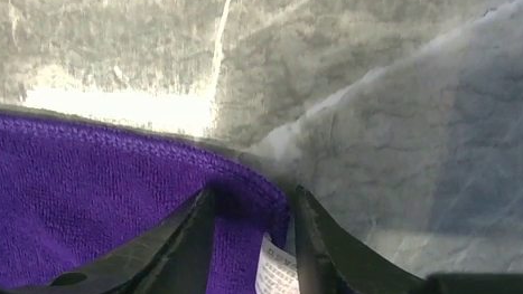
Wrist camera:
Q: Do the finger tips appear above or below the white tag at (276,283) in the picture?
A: Above
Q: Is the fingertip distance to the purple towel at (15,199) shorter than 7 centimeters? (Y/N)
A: N
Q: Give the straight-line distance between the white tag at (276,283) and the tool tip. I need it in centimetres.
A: Approximately 2.9 centimeters
